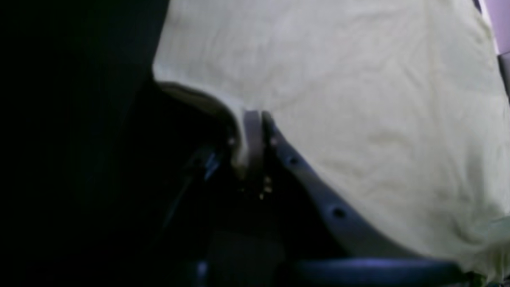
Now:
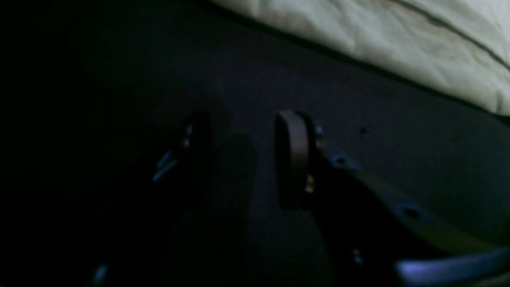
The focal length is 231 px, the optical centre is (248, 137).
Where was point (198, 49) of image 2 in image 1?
[152, 106]
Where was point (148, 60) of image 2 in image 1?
[113, 115]
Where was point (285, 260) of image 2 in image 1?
[218, 265]
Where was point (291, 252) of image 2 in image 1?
[223, 258]
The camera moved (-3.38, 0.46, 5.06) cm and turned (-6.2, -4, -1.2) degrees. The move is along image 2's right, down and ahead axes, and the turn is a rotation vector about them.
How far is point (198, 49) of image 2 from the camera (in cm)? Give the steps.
In image 1: (152, 106)
Lens distortion: small
With the camera's turn undone = (152, 106) rotated by (6.2, 4, 1.2) degrees = (170, 79)
Disparity in y = 79 − 49 = 30 px
Pixels from centre = 79 − 137 = -58 px
Depth = (focal length × move down − pixels from centre × move ahead) / disparity = (231 × 0.46 − (-58) × 5.06) / 30 = (106.26 − (-293.48)) / 30 = 399.74 / 30 = 13.3 cm
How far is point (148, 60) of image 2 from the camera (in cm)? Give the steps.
In image 1: (113, 115)
Lens distortion: small
With the camera's turn undone = (113, 115) rotated by (6.2, 4, 1.2) degrees = (133, 88)
Disparity in y = 88 − 60 = 28 px
Pixels from centre = 88 − 137 = -49 px
Depth = (focal length × move down − pixels from centre × move ahead) / disparity = (231 × 0.46 − (-49) × 5.06) / 28 = (106.26 − (-247.94)) / 28 = 354.2 / 28 = 12.7 cm
